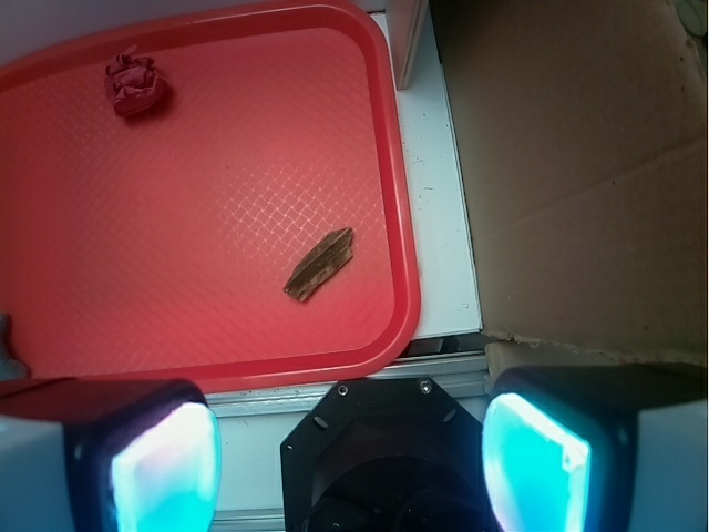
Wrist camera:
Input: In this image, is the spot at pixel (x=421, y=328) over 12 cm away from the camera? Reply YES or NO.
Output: YES
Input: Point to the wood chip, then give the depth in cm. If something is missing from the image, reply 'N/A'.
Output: (x=318, y=263), 29 cm
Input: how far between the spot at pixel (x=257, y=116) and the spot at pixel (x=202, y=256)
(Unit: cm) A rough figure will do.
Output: 13 cm
